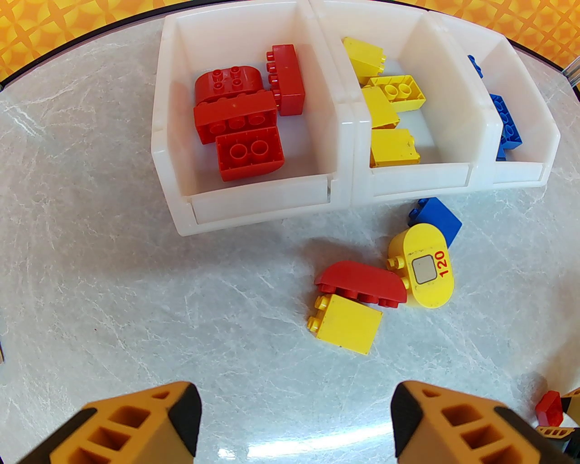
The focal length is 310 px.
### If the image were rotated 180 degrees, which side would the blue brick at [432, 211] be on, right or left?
Left.

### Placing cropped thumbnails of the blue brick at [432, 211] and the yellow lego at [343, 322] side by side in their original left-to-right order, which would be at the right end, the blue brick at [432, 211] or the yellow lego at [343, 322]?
The blue brick.

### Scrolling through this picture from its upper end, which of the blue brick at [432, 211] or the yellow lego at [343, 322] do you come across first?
The blue brick.

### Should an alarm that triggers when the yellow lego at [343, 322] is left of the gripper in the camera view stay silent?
Yes.

